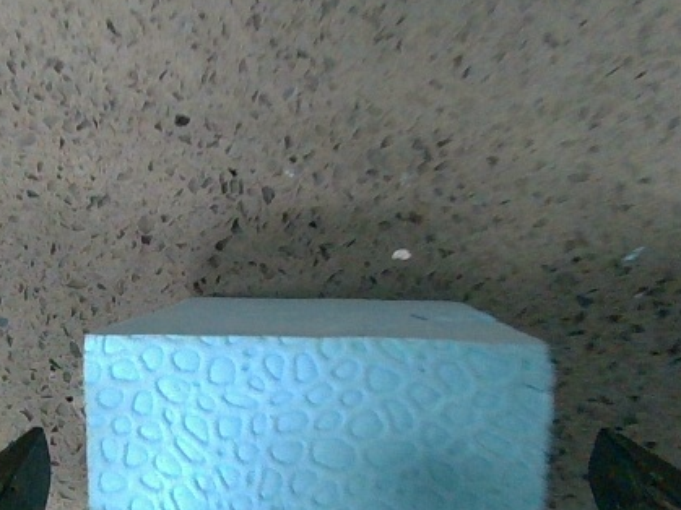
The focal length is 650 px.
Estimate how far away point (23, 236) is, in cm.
13.7
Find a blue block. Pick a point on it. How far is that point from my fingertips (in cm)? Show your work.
Where the fingertips would meet: pixel (303, 445), depth ≈ 10.0 cm
Blue block: pixel (319, 470), depth ≈ 7.4 cm
Forward = object depth - fingertip depth = 7.4 - 10.0 = -2.6 cm
Right of the fingertips ≈ 0.0 cm
Down from the fingertips ≈ -0.3 cm
Straight-line distance = √(forward² + right² + down²) = √((-2.6)² + 0.0² + (-0.3)²) = 2.6 cm
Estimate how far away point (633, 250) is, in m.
0.12
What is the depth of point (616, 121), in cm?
12.1
